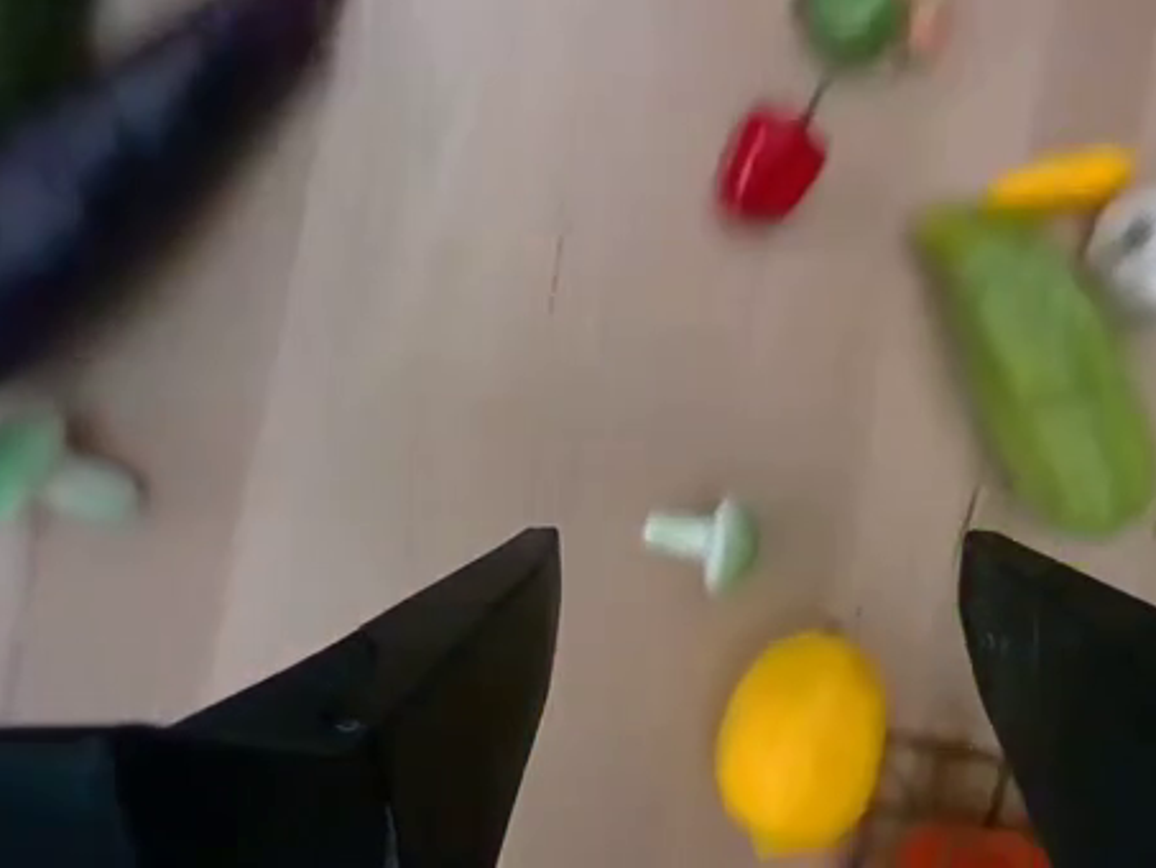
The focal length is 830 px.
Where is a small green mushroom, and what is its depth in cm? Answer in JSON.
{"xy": [713, 539], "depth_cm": 26.1}
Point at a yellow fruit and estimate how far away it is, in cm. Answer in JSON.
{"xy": [802, 726], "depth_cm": 25.1}
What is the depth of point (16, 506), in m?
0.21
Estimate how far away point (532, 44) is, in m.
0.26
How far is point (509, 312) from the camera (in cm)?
25.8
